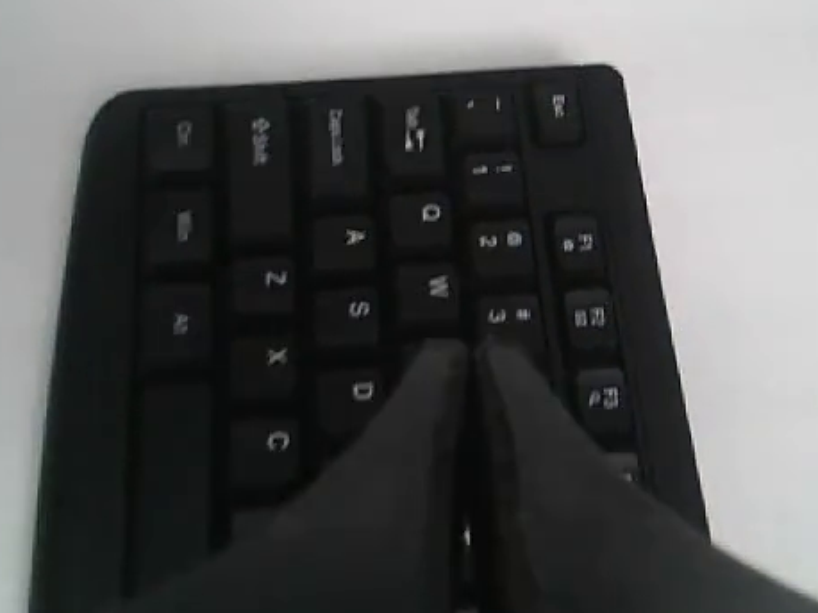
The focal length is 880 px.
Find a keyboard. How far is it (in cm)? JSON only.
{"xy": [274, 238], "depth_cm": 21.0}
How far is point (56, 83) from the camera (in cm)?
24.2
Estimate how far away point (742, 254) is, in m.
0.239
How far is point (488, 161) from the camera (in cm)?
22.0
